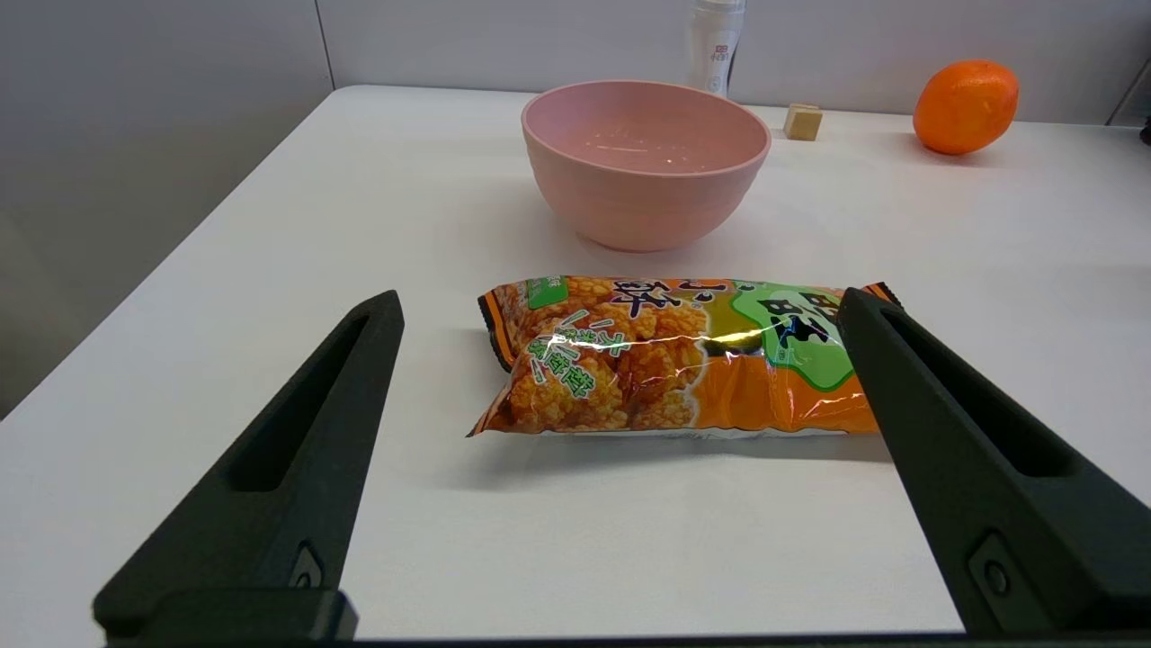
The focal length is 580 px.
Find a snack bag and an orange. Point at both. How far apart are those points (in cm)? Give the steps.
Snack bag: at (683, 355), depth ≈ 23.5 cm
Orange: at (967, 104), depth ≈ 48.0 cm
Difference in the image plane ≈ 34.3 cm
Depth difference = 48.0 - 23.5 = 24.5 cm
Total distance = sqrt(difference in the image plane^2 + depth difference^2) = sqrt(34.3^2 + 24.5^2) = 42.2 cm
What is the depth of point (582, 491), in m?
0.234
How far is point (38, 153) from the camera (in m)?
0.661
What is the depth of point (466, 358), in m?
0.291
